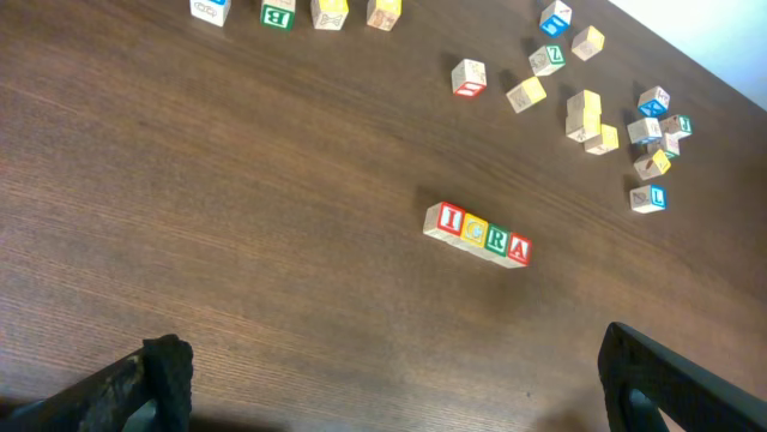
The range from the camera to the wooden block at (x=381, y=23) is 0.451 m.
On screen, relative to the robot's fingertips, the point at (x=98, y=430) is lower.
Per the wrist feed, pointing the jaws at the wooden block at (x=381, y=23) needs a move up.
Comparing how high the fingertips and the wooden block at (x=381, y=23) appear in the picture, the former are lower.
